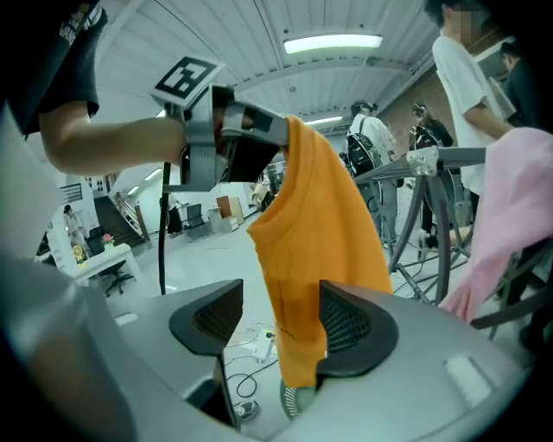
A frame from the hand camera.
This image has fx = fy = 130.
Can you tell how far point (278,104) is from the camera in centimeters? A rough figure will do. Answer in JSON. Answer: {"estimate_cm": 257}
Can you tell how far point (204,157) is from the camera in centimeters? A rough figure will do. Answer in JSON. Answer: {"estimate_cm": 12}
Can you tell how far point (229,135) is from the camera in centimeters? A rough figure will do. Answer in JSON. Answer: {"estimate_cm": 12}
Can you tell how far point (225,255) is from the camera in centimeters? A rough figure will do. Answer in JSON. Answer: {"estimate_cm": 206}
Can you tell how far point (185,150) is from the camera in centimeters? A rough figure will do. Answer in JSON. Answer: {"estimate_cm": 12}
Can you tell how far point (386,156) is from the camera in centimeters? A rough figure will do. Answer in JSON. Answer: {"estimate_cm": 99}
